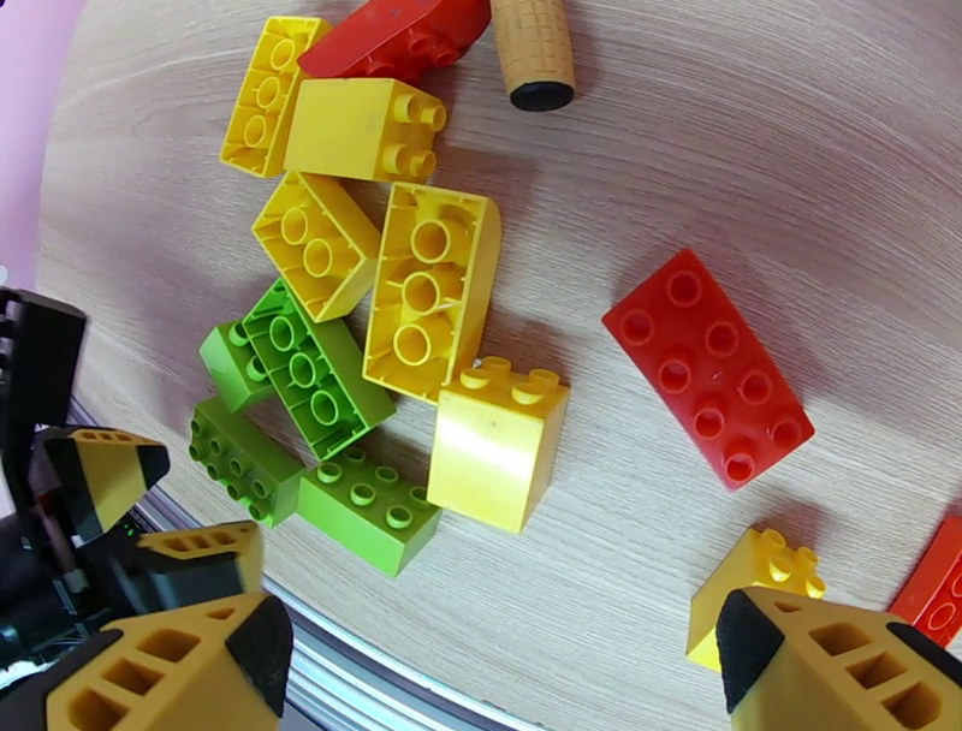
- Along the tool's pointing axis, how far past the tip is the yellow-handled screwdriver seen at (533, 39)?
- 3.5 inches.
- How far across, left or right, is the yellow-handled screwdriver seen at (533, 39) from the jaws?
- Right 0.3 inches.
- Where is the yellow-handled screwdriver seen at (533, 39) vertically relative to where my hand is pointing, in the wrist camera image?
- Up 4.5 inches.
